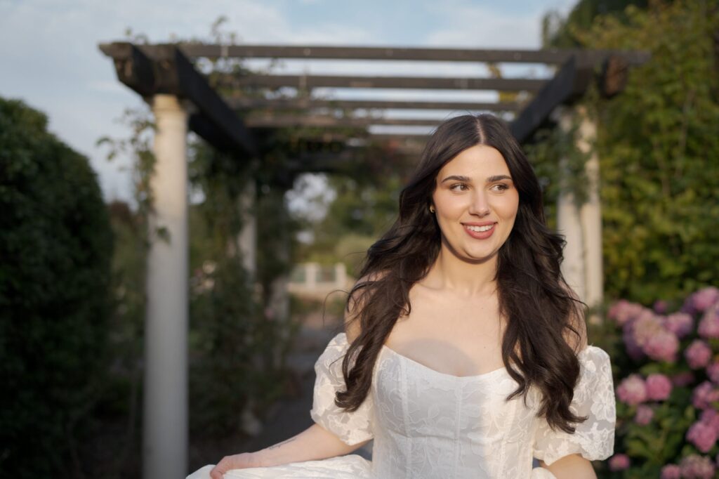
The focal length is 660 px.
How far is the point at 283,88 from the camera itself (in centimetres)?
522

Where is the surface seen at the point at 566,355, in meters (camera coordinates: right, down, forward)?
(0.60, 0.33, 1.89)

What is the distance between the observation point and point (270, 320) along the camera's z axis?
6766 millimetres

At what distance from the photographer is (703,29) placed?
4992 millimetres

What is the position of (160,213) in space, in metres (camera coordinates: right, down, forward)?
(-1.20, -0.15, 3.96)

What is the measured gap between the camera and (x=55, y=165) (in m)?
3.66

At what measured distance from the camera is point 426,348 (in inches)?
77.8

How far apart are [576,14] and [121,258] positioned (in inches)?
359

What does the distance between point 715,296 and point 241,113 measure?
383 centimetres

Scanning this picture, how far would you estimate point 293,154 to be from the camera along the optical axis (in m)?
7.10

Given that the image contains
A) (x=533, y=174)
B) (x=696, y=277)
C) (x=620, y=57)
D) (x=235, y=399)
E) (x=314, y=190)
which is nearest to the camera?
(x=533, y=174)

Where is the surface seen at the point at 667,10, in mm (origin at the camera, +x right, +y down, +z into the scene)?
(3126, -2328, 6668)

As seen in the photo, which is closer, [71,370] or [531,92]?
[71,370]

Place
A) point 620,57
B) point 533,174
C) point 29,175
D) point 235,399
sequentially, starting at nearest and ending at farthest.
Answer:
point 533,174 < point 29,175 < point 620,57 < point 235,399

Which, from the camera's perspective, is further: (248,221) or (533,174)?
(248,221)

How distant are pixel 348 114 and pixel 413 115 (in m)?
0.62

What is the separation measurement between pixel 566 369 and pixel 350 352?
0.64m

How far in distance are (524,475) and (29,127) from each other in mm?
2960

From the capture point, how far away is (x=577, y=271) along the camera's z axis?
4.45 meters

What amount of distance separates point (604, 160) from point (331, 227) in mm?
24346

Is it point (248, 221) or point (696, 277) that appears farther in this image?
point (248, 221)

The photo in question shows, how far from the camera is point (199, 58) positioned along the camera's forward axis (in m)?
4.90

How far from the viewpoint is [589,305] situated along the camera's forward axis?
4266 mm
